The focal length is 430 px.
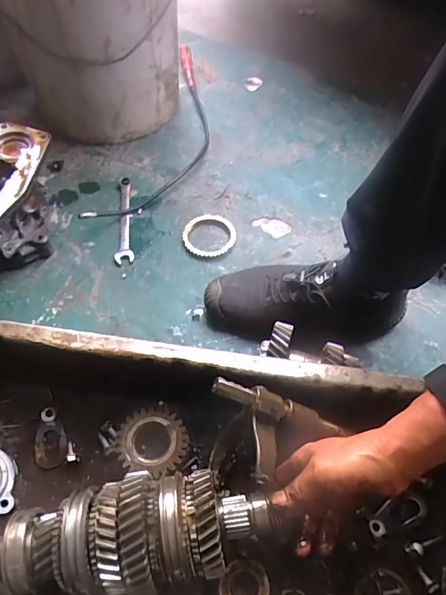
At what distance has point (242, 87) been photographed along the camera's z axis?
87.6 cm

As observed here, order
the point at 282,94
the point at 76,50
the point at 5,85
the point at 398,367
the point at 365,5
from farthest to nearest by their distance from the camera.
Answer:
the point at 365,5 → the point at 282,94 → the point at 5,85 → the point at 76,50 → the point at 398,367

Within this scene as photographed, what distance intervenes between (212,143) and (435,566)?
2.238 feet

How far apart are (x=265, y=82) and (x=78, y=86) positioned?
36.3cm

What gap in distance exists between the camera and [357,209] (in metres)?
0.43

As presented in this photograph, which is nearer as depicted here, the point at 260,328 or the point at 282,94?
the point at 260,328

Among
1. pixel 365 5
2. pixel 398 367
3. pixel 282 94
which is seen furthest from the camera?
pixel 365 5

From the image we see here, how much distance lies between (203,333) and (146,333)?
7.4 cm

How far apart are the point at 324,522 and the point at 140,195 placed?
531 mm

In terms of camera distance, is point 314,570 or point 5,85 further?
point 5,85

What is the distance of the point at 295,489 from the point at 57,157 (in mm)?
633

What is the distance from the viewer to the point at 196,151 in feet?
2.51

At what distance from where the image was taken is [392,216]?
39.0 cm

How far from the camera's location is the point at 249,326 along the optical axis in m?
0.56

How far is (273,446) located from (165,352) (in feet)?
0.47

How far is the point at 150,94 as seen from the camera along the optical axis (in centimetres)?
73.6

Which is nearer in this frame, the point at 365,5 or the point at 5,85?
the point at 5,85

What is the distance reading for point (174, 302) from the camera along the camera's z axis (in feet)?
1.96

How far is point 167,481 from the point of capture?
0.39 meters

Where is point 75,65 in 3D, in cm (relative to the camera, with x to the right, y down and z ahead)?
(-20.9, -32.3, 65.0)

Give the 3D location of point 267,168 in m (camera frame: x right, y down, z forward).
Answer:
(0.074, -0.212, 0.751)

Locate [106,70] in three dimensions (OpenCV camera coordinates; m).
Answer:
(-0.167, -0.323, 0.661)

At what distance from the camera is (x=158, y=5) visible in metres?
0.65
